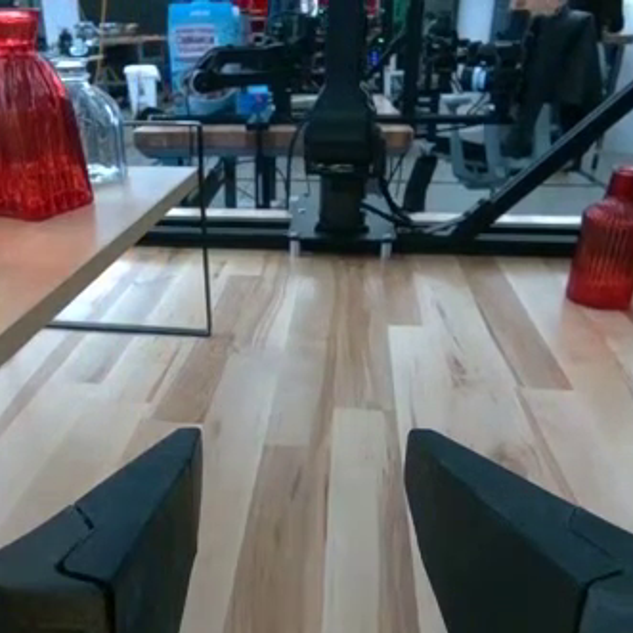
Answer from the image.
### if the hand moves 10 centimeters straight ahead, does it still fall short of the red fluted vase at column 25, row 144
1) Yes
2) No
1

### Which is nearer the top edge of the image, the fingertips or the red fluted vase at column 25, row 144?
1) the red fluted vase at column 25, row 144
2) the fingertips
1

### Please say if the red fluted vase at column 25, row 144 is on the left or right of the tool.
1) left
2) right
1

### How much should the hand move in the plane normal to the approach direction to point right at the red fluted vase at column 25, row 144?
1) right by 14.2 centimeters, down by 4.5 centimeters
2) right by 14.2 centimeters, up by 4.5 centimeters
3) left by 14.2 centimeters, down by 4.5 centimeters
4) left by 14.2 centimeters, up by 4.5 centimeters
4

